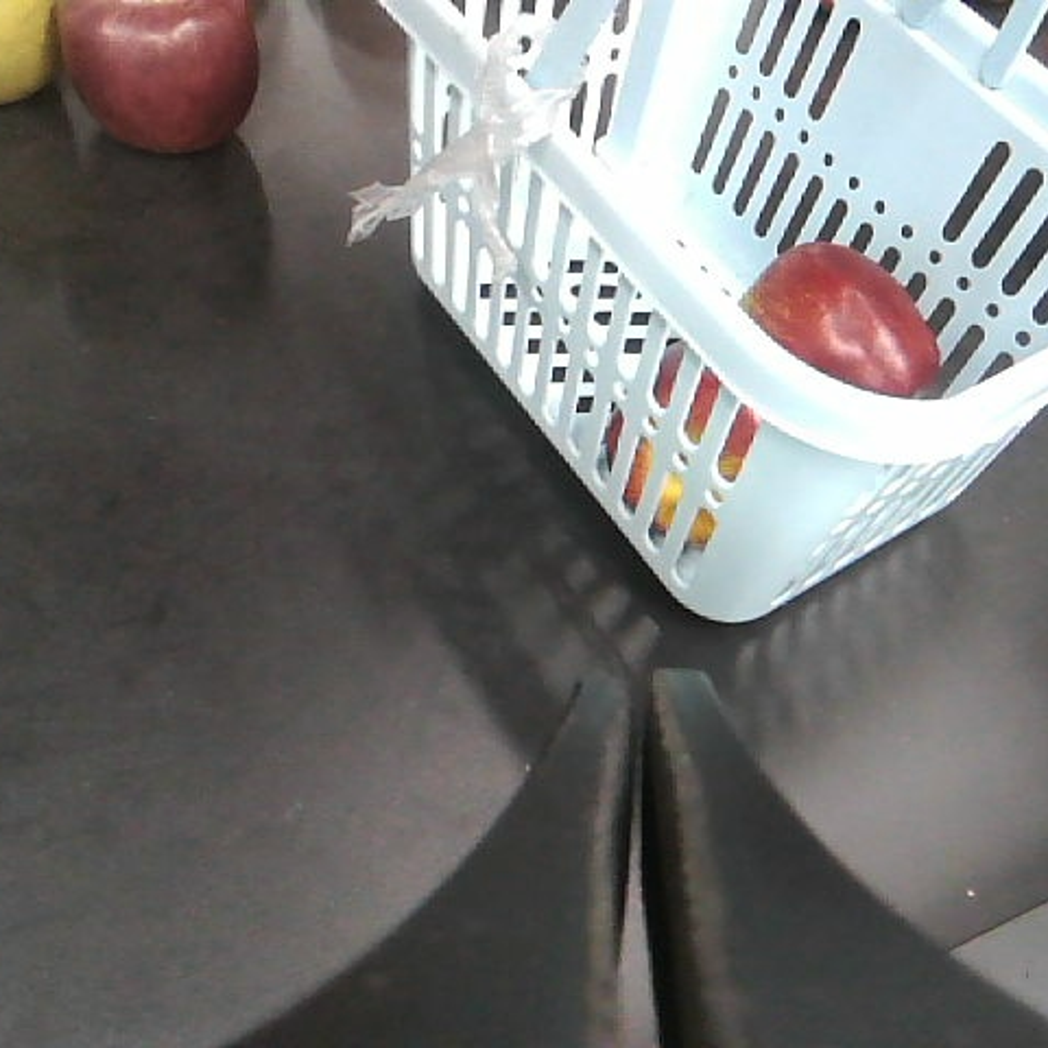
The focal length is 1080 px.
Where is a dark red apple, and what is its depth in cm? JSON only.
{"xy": [837, 311], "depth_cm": 40.4}
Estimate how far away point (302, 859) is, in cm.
31.0
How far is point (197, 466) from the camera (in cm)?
38.4
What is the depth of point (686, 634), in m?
0.388
